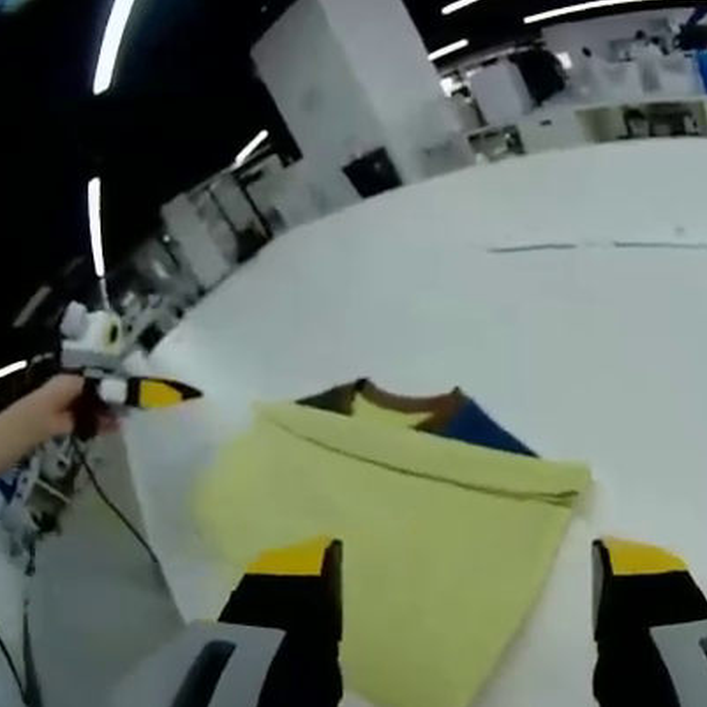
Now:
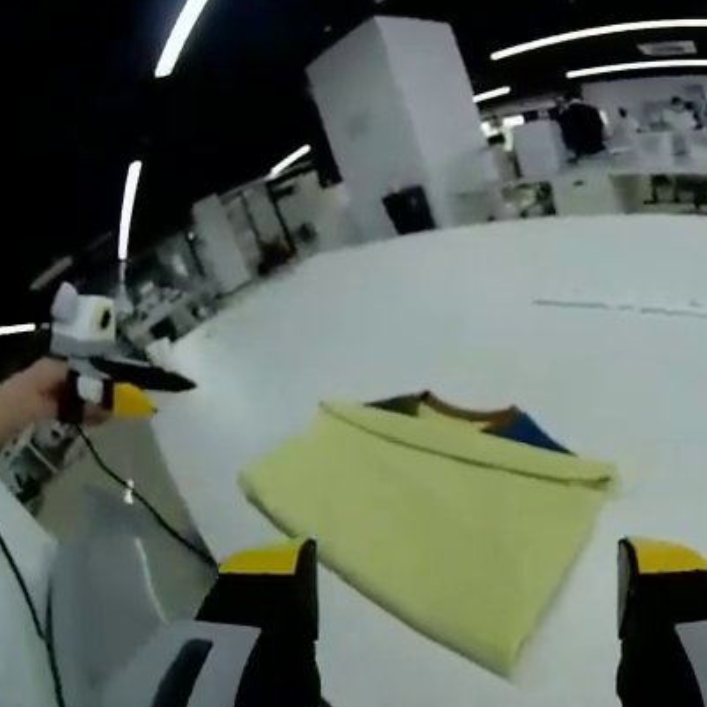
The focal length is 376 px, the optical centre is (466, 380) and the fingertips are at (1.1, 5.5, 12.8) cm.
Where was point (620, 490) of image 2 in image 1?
[593, 501]
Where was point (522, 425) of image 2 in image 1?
[467, 414]
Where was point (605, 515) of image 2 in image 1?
[572, 541]
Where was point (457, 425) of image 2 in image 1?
[392, 421]
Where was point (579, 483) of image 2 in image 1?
[534, 496]
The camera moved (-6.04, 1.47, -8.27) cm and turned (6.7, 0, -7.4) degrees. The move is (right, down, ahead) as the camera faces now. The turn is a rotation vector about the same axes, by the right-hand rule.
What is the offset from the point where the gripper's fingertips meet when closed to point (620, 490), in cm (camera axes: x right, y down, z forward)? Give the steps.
Same point in image 1: (593, 501)
Lens distortion: large, but it mostly cancels out here
Without the rotation = (593, 501) rotated by (-6.7, 0, 7.4) degrees = (579, 568)
Parallax in y = 568 − 490 = 78 px
Pixels from centre = 568 − 380 = 188 px
Depth = (focal length × move down − pixels from centre × move ahead) / parallax = (376 × 1.47 − 188 × (-8.27)) / 78 = (552.72 − (-1554.76)) / 78 = 2107.48 / 78 = 27.0 cm
Right of the camera ≈ 12.2 cm
Down from the camera ≈ 8.6 cm
Offset = (right, down, depth) − fingertips = (12.2, 8.6, 27.0) − (1.1, 5.5, 12.8) = (11.1, 3.1, 14.2) cm
Between the fingers? no
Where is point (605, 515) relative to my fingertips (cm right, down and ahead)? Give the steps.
Same point in image 1: (572, 541)
Lens distortion: large, but it mostly cancels out here
Without the rotation = (572, 541) rotated by (-6.7, 0, 7.4) degrees = (553, 609)
Parallax in y = 609 − 515 = 94 px
Pixels from centre = 609 − 380 = 229 px
Depth = (focal length × move down − pixels from centre × move ahead) / parallax = (376 × 1.47 − 229 × (-8.27)) / 94 = (552.72 − (-1893.83)) / 94 = 2446.55 / 94 = 26.0 cm
Right of the camera ≈ 10.6 cm
Down from the camera ≈ 10.3 cm
Offset = (right, down, depth) − fingertips = (10.6, 10.3, 26.0) − (1.1, 5.5, 12.8) = (9.5, 4.8, 13.2) cm
Between the fingers? no
